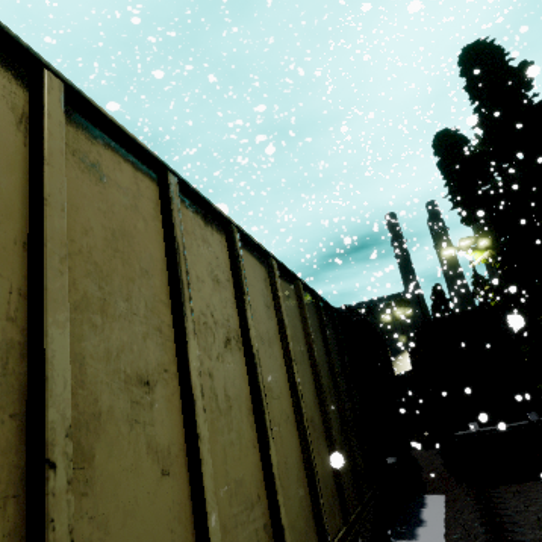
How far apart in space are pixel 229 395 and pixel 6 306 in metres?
1.99

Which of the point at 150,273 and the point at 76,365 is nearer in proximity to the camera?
the point at 76,365

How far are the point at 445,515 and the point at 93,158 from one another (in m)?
13.1

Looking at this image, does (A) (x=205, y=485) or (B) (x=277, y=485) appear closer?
(A) (x=205, y=485)

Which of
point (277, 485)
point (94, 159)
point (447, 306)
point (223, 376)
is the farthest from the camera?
point (447, 306)

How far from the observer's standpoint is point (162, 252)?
119 inches

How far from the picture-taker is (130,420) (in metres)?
2.30

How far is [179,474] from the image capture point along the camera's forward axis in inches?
102

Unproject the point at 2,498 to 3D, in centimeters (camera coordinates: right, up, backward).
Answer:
(-85, -71, -156)

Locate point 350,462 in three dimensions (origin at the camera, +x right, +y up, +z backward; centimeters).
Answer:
(105, -254, -681)

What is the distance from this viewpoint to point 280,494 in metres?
3.72

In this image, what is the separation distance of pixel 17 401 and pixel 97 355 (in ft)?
1.63

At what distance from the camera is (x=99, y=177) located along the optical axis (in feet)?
8.26

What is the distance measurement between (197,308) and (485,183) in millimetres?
26240

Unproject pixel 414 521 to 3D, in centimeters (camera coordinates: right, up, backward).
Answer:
(334, -584, -1210)

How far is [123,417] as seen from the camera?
2248mm

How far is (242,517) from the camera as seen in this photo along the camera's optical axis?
3.20m

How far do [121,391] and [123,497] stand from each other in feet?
1.43

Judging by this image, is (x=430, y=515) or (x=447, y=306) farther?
(x=447, y=306)

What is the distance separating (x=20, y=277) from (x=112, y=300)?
1.94 ft

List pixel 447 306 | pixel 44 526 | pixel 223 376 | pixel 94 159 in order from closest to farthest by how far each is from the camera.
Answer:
pixel 44 526 < pixel 94 159 < pixel 223 376 < pixel 447 306

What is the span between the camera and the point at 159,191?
3.18 metres

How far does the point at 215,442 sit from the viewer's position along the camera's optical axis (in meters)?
3.09
